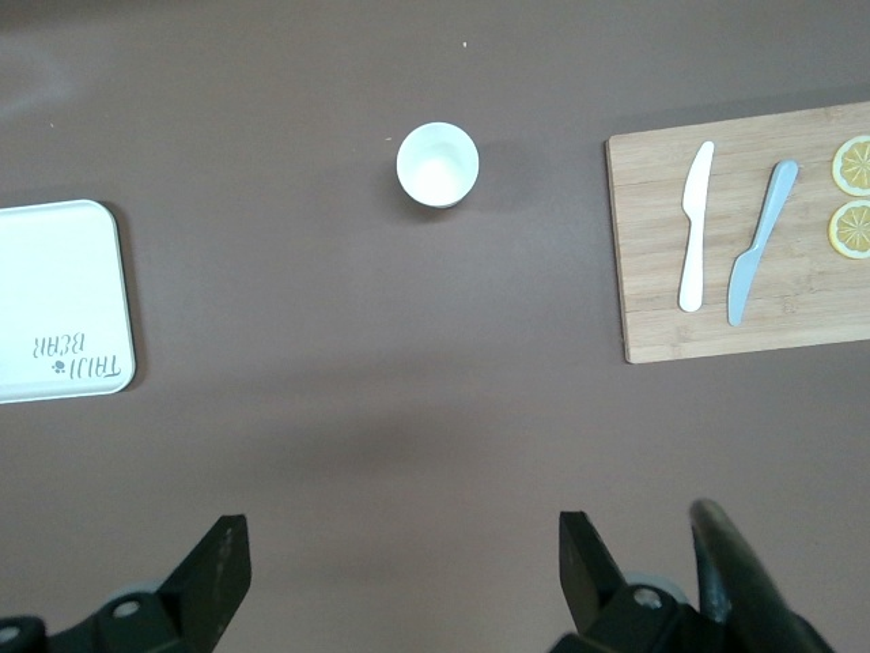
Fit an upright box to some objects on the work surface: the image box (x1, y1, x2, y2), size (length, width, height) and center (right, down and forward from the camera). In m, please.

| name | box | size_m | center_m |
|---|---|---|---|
| white cup | [397, 122, 478, 208] | [0.075, 0.065, 0.072] | [0.005, -0.159, 0.529] |

